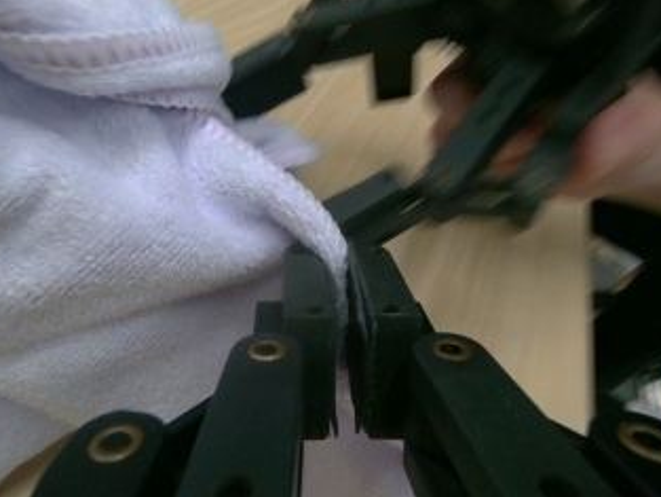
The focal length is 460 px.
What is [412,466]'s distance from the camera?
0.254 ft

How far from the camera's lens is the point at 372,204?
12.0 centimetres

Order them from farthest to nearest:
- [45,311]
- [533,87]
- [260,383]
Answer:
[533,87]
[45,311]
[260,383]

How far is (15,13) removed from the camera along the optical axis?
77 millimetres

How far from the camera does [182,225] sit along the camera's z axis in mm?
94

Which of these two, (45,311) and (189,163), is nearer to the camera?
(45,311)

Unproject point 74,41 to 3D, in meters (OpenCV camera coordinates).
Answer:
(-0.049, -0.040, 0.083)

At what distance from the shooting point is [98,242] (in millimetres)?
85

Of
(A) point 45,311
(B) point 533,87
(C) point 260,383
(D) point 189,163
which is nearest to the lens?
(C) point 260,383

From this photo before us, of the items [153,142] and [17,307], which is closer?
[17,307]

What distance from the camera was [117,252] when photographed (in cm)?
8.7

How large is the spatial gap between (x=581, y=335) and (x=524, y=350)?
4.4 centimetres

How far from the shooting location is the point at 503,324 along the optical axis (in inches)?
9.03

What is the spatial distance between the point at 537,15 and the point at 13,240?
0.15m

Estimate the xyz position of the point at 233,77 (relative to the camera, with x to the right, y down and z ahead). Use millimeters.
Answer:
(-32, -57, 149)

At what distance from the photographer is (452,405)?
60 mm

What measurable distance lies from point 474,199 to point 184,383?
0.09 m

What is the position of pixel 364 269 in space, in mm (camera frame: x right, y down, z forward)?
(6, 4, 92)

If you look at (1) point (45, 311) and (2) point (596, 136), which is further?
(2) point (596, 136)

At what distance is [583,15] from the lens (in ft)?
0.44

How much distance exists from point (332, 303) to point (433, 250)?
16.7cm

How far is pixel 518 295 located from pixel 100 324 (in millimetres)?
211
